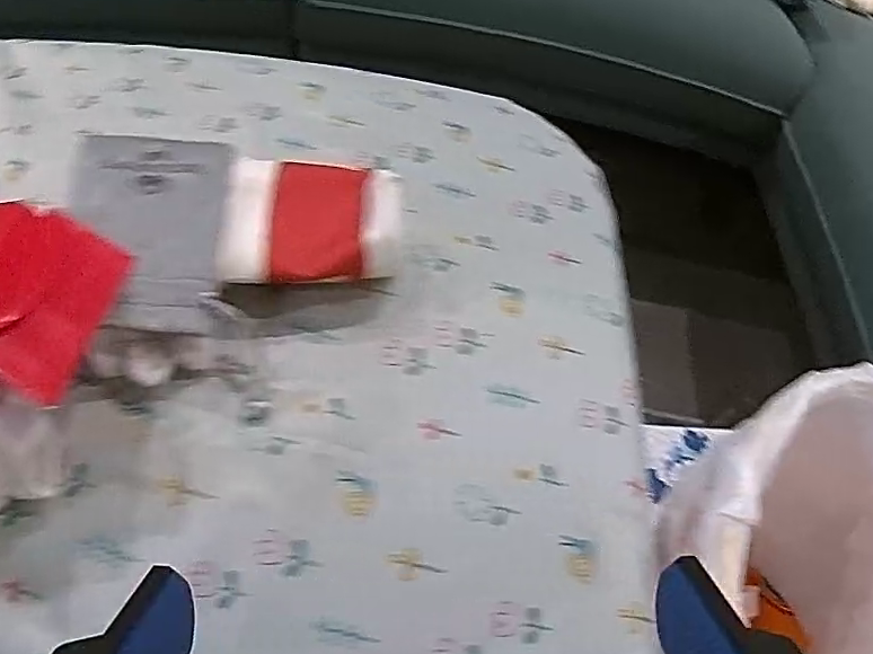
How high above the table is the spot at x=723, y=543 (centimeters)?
Measured up from the table, the spot at x=723, y=543 is at 2.9 cm.
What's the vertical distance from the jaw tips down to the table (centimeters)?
To bring its tips level with the table, the hand must descend 13.6 cm.
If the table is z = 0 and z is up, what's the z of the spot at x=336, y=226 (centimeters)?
Relative to the table, the height of the spot at x=336, y=226 is 3.3 cm.
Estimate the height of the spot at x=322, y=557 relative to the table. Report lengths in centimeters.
The spot at x=322, y=557 is 0.0 cm above the table.
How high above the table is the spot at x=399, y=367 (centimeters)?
The spot at x=399, y=367 is 0.0 cm above the table.
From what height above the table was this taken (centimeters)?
The lens's height over the table is 26.3 cm.
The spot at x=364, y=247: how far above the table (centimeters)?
Measured up from the table, the spot at x=364, y=247 is at 3.4 cm.
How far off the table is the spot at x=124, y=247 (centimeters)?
The spot at x=124, y=247 is 4.1 cm above the table.
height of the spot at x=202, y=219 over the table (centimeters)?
The spot at x=202, y=219 is 4.2 cm above the table.
